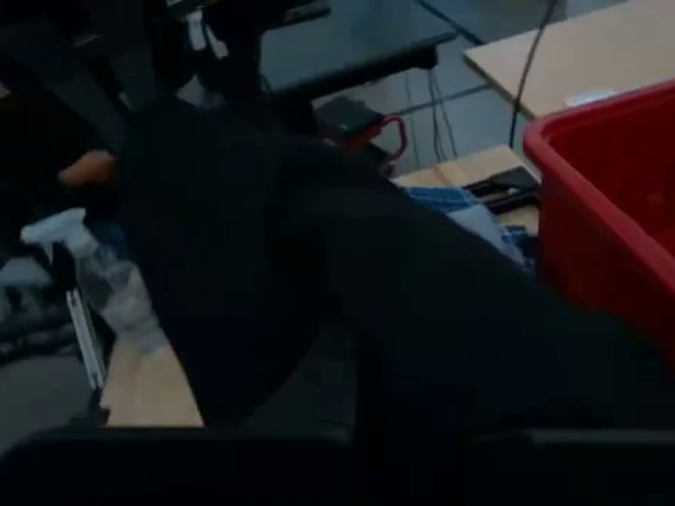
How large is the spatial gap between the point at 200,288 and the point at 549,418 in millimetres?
99

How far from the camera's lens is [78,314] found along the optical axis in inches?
27.17

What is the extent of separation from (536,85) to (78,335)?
99.6 cm

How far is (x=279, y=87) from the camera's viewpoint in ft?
3.30

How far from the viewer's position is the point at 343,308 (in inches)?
4.25

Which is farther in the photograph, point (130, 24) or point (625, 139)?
point (625, 139)

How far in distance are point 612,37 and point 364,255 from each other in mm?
1246

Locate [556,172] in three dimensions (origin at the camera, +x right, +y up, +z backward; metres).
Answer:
(0.209, 0.077, -0.442)

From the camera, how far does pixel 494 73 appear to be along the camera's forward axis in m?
1.05

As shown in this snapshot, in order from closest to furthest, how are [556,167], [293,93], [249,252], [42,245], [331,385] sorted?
1. [331,385]
2. [249,252]
3. [556,167]
4. [42,245]
5. [293,93]

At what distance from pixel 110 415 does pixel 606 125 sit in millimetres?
722

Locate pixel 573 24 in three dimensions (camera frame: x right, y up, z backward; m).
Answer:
(0.595, 0.578, -1.169)

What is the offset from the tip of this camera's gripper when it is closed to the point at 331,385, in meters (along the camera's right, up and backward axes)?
(-0.008, -0.001, 0.039)

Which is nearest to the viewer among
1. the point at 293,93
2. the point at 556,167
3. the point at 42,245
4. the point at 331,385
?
the point at 331,385

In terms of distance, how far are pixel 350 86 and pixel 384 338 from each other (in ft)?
3.33

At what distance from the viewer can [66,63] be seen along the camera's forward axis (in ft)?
0.53

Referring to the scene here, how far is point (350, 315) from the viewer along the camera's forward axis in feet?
0.35

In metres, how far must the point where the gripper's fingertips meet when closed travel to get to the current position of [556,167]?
0.40

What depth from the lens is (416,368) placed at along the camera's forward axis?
77 millimetres

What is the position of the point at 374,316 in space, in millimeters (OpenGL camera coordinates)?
(8, -14, -102)

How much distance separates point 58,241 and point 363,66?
718mm

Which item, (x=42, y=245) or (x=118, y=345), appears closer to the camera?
(x=42, y=245)

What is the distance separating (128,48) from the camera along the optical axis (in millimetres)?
165

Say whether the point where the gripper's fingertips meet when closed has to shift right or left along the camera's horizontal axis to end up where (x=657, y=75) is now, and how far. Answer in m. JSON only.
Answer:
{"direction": "right", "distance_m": 0.616}

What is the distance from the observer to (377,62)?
3.288 feet

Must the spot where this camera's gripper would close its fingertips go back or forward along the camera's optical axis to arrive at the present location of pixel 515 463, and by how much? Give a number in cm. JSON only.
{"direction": "back", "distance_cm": 6.6}

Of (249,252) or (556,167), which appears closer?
(249,252)
